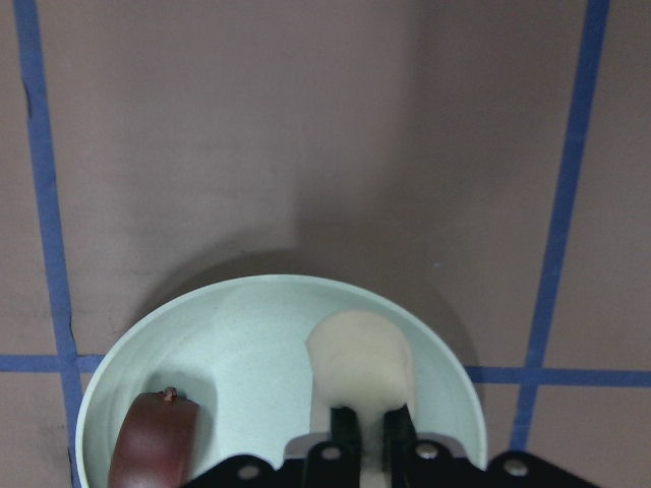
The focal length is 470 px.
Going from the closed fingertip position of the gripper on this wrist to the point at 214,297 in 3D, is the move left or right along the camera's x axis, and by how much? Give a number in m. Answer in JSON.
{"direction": "left", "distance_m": 0.064}

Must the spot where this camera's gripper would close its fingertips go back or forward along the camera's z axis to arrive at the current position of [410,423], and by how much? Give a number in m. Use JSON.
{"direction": "back", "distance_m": 0.030}

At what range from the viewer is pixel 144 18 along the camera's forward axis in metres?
0.199

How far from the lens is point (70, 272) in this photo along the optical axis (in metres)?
0.229

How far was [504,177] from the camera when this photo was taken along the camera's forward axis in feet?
0.724

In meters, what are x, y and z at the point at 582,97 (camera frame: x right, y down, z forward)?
(0.114, -0.066, 0.211)

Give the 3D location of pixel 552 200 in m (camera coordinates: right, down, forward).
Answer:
(0.106, -0.020, 0.224)

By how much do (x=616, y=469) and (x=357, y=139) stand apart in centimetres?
23.8

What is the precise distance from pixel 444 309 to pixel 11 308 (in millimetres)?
216

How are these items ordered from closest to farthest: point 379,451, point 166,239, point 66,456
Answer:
point 379,451 → point 166,239 → point 66,456

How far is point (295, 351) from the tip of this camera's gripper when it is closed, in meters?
0.084

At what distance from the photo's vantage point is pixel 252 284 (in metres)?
0.206

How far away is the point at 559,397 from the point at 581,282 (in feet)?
0.216

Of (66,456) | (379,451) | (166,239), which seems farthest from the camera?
(66,456)

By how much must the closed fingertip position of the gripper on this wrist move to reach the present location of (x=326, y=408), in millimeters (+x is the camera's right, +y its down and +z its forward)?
(-13, 2, 12)

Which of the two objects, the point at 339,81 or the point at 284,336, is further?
the point at 284,336

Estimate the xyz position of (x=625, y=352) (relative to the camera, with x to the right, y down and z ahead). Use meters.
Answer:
(0.155, 0.057, 0.247)

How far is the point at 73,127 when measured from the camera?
21.1 centimetres

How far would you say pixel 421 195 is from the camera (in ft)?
0.729

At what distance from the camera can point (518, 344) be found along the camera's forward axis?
0.801ft

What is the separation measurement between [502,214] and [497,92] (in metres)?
0.056

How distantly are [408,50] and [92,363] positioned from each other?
0.218 metres

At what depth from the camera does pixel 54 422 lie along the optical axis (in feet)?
0.824

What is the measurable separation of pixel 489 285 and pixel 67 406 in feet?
0.751

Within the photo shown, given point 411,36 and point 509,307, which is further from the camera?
point 509,307

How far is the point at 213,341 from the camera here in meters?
0.236
